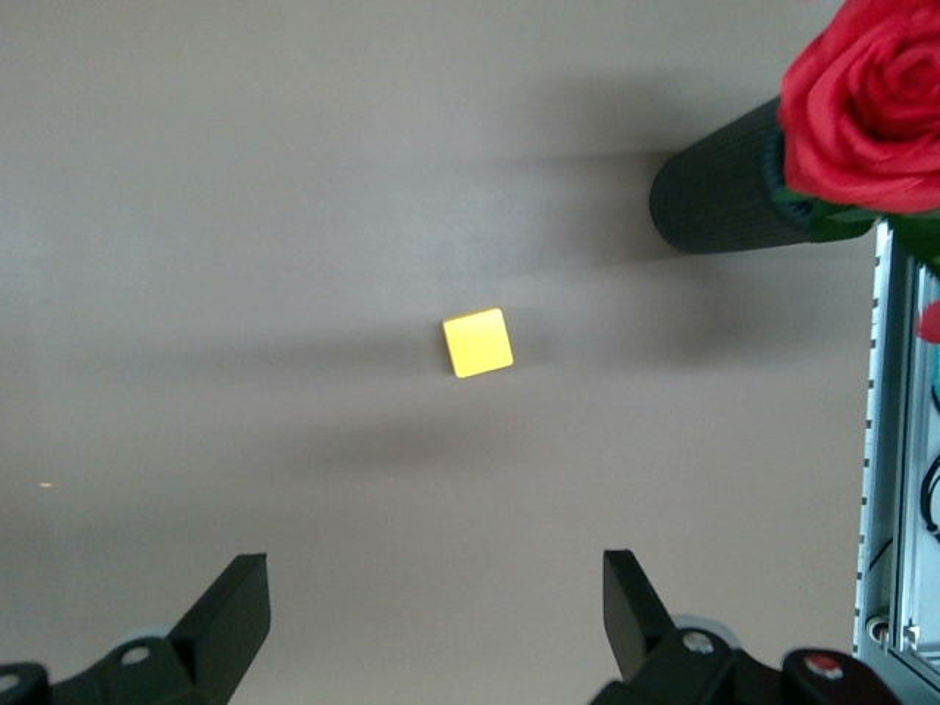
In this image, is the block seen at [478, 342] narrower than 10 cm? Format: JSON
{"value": true}

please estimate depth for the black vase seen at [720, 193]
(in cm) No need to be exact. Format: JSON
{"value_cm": 39}

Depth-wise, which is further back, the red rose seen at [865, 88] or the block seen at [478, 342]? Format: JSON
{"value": "block"}

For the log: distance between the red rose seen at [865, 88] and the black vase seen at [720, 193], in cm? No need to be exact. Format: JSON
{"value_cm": 14}

